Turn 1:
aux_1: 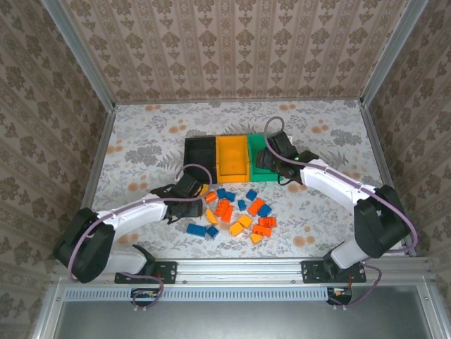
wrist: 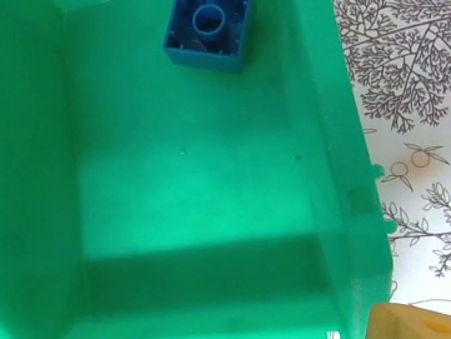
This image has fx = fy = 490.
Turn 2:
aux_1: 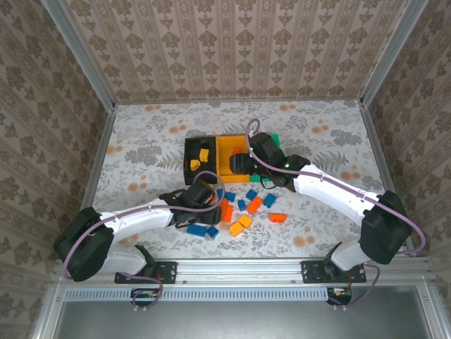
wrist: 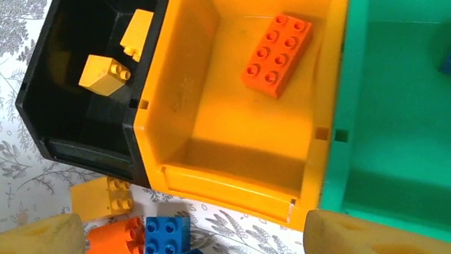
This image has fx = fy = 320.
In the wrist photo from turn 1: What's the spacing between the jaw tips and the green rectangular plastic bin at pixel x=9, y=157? 0.096 meters
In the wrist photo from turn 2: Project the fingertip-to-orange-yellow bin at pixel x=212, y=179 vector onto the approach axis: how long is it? 0.110 meters
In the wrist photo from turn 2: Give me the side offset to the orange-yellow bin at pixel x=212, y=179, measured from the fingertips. right 0.015 meters
